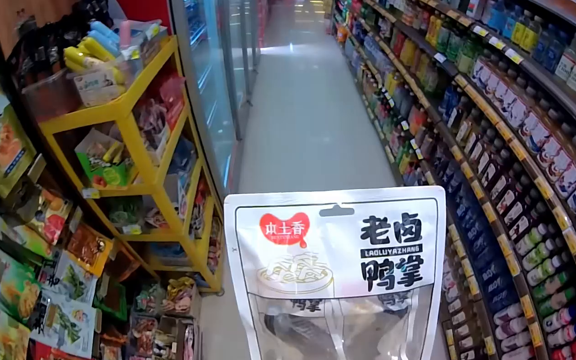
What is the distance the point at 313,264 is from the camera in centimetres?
22.3

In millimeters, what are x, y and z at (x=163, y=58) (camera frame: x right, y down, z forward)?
(-419, -401, 794)

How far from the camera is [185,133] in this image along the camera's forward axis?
1.21m

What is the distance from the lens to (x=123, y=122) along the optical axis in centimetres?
60.2

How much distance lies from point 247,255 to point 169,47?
874 mm

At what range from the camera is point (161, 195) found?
83.5cm

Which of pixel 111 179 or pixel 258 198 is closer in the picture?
pixel 258 198

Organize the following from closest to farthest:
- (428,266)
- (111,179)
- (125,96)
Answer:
(428,266) → (125,96) → (111,179)

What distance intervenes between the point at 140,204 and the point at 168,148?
25.0 centimetres

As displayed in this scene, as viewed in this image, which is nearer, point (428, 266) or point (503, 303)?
point (428, 266)

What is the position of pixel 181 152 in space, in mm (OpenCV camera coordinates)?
(-474, -126, 1176)

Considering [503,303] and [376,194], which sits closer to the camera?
[376,194]

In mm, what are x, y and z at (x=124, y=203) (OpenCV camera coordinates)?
(-618, 77, 921)

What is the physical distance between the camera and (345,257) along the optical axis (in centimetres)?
22.1

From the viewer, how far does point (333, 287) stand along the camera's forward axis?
217mm

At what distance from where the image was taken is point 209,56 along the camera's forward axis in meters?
1.54

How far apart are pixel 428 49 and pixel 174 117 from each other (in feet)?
4.60

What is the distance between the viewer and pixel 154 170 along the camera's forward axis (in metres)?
0.78

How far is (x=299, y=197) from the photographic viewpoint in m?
0.23

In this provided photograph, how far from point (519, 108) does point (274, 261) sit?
3.430 feet

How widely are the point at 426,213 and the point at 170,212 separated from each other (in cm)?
90.9

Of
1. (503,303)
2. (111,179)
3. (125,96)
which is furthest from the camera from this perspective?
(503,303)

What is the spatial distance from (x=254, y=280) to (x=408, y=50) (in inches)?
74.16
